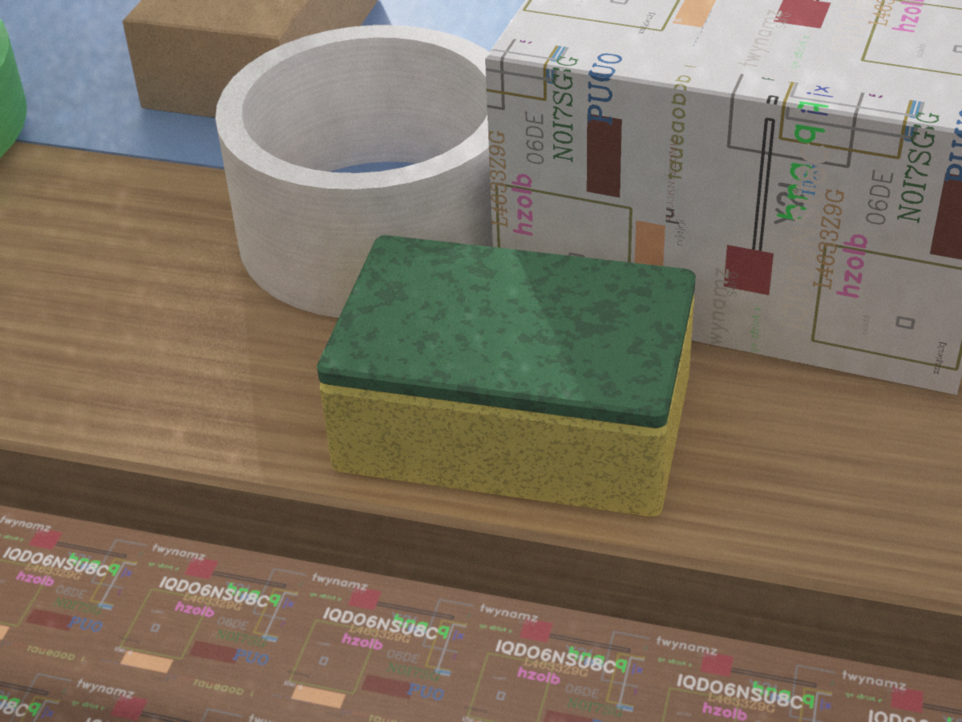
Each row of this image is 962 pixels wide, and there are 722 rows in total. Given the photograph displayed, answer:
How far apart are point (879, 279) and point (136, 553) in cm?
133.9

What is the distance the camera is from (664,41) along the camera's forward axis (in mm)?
416

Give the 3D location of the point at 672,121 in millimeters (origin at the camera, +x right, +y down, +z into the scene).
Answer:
(50, -63, 406)

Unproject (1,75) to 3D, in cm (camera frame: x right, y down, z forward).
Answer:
(-16.4, -9.7, 52.7)

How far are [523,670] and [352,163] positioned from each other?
3.465 feet

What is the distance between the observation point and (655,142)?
41.2 cm

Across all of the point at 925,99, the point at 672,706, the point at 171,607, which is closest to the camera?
the point at 925,99

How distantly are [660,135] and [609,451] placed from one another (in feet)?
0.284

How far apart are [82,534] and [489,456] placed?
1351 millimetres

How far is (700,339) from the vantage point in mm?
451

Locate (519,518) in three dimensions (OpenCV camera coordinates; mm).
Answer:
(10, 41, 406)

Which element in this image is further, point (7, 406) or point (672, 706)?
point (672, 706)

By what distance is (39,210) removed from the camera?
51.8 cm

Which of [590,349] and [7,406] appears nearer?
[590,349]

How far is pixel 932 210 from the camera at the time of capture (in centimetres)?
39.6

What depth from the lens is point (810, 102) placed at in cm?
39.1

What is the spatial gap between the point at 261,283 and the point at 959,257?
207mm

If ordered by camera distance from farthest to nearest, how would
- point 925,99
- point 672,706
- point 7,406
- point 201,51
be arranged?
point 672,706, point 201,51, point 7,406, point 925,99

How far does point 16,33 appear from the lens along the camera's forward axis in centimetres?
60.6

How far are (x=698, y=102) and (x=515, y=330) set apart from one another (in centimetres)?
7.5

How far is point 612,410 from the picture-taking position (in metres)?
0.380

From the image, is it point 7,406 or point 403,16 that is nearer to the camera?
point 7,406

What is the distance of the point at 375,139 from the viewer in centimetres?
52.3
